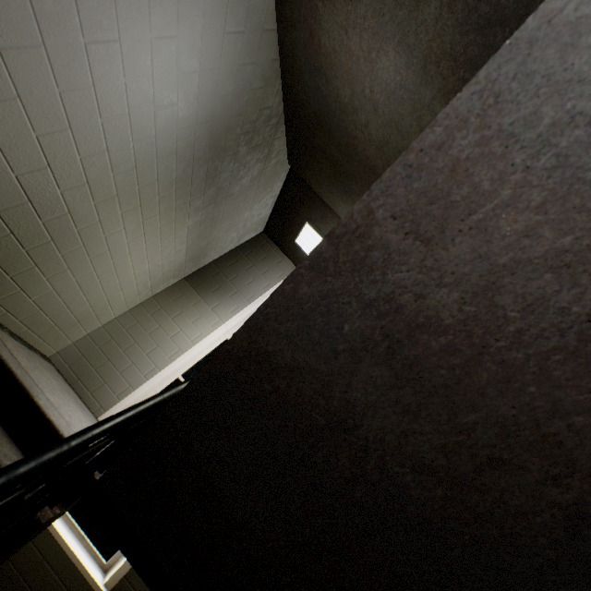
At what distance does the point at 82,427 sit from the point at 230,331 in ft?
7.31

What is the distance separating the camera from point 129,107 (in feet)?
5.74

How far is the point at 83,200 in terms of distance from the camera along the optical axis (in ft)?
6.63

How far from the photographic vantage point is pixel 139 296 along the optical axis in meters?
3.72

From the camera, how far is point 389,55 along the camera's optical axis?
152cm

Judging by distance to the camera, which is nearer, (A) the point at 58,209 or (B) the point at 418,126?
(B) the point at 418,126

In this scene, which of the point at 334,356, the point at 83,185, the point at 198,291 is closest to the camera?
the point at 334,356

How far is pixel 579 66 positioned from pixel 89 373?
4195 millimetres

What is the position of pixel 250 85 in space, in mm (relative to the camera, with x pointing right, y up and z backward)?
(-348, 1632, -2295)

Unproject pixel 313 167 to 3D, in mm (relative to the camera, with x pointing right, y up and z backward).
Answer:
(198, 1408, -3254)

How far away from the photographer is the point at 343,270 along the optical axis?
75 cm

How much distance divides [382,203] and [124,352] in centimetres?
377

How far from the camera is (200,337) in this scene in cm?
395

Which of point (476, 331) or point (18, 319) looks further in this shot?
point (18, 319)

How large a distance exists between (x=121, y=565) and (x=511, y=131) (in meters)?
4.15

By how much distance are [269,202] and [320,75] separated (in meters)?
2.35

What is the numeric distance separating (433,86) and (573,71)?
1156mm

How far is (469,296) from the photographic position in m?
0.66

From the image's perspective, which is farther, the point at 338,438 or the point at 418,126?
the point at 418,126

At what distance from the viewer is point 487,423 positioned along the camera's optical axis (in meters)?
0.71

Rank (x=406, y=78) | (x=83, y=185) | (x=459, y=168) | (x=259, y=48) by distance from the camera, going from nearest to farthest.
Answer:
(x=459, y=168) < (x=406, y=78) < (x=83, y=185) < (x=259, y=48)

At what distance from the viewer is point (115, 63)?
1518 mm

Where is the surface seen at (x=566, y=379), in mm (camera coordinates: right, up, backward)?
(574, -177, -625)
